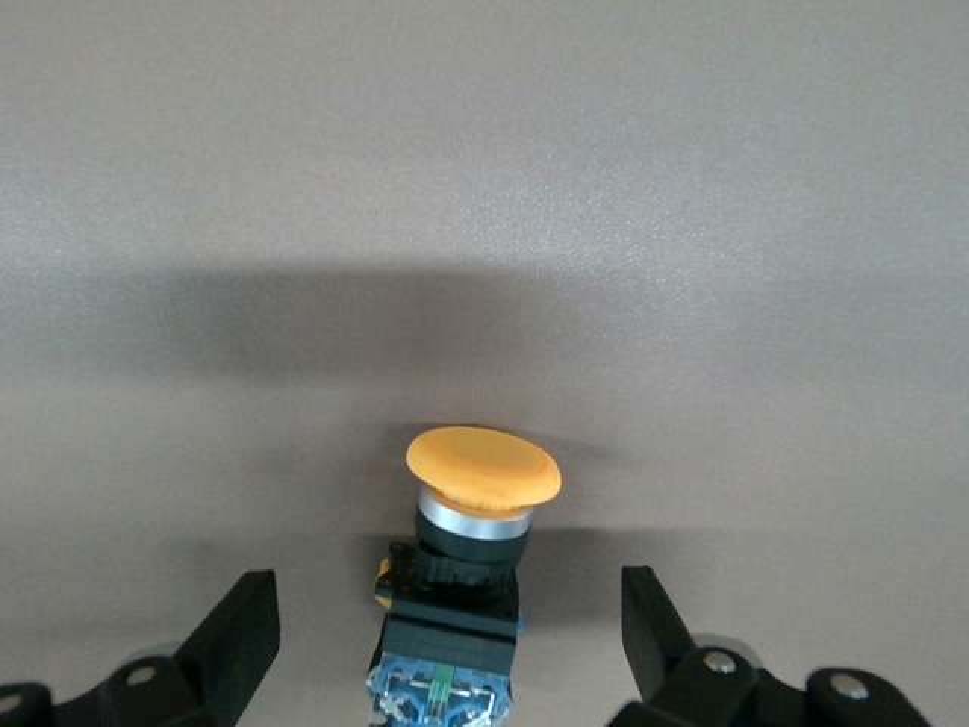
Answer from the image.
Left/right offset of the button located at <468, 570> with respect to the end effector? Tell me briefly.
Maybe 0.006 metres to the right.
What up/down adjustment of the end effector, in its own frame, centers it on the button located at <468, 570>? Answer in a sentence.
Offset is 0.011 metres up.
